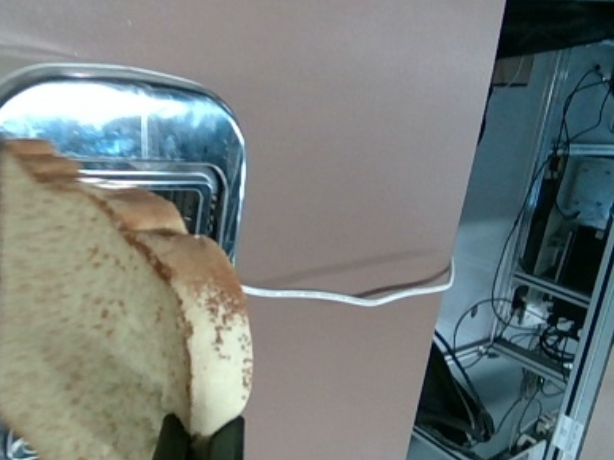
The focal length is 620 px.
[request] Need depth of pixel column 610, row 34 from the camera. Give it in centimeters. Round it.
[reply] About 148 cm.
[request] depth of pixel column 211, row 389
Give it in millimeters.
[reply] 143 mm or so.
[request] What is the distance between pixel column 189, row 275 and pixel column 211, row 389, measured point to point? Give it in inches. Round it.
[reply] Best guess: 1 in.
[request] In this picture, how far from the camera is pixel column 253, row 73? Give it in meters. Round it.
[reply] Pixel column 253, row 73 sits about 0.54 m away.
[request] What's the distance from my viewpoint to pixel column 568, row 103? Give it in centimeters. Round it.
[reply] Roughly 231 cm.
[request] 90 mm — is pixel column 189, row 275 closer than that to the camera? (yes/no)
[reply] No.
